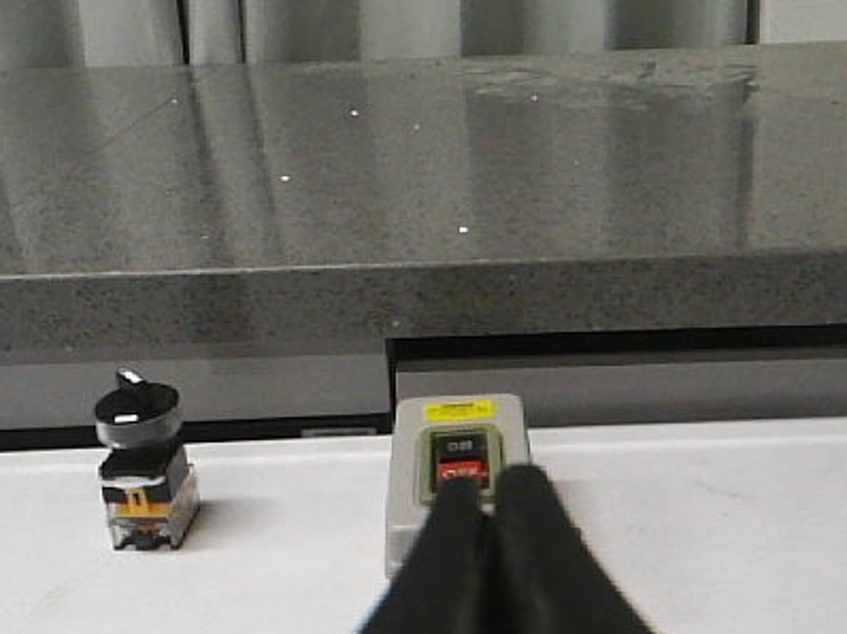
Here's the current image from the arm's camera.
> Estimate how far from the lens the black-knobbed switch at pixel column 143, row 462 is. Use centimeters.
44.2cm
